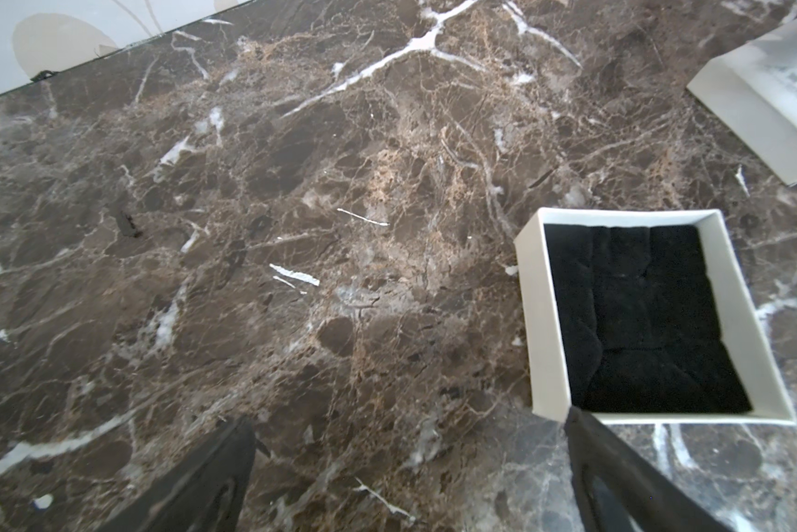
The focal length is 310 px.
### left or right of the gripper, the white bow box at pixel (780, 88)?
right

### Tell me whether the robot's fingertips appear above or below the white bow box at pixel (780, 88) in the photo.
below

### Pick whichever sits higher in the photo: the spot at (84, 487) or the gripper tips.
the gripper tips

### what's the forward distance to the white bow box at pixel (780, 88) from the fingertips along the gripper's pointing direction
about 116 mm

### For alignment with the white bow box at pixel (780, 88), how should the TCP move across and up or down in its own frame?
right 190 mm and up 86 mm

